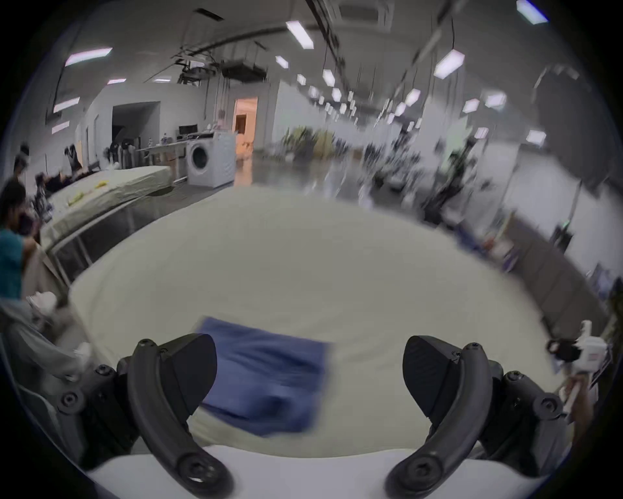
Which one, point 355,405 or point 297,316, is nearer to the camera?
point 355,405

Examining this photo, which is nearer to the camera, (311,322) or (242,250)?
(311,322)

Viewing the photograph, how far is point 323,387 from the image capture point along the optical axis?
284 millimetres

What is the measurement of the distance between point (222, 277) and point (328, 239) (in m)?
0.630

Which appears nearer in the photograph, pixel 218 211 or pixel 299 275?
pixel 299 275

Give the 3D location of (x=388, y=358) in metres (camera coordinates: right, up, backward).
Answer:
(0.185, -0.260, -0.370)

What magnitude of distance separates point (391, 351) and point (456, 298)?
2.013 feet

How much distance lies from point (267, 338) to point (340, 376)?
17.1cm

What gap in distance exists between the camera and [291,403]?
0.803 ft

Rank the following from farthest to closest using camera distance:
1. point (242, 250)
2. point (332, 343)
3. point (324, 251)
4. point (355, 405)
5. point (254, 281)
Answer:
point (324, 251), point (242, 250), point (254, 281), point (332, 343), point (355, 405)

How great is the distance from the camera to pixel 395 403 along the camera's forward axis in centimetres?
26.1

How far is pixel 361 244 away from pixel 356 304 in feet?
1.887

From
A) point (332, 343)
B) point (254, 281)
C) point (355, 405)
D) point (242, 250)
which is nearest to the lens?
point (355, 405)

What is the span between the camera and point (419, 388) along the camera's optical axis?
6.7 cm

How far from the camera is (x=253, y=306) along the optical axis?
1.439ft

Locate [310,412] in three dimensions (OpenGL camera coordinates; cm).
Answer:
(-0.3, -27.4, -23.4)

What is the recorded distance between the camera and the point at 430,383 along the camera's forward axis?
0.197ft

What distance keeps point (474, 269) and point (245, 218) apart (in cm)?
163.4

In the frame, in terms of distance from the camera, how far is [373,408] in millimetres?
251

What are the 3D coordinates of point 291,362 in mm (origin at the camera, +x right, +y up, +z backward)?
(-41, -223, -323)

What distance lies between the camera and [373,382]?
1.009 feet

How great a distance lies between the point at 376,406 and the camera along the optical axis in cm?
25.4

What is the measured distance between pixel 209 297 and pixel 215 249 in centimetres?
26.4
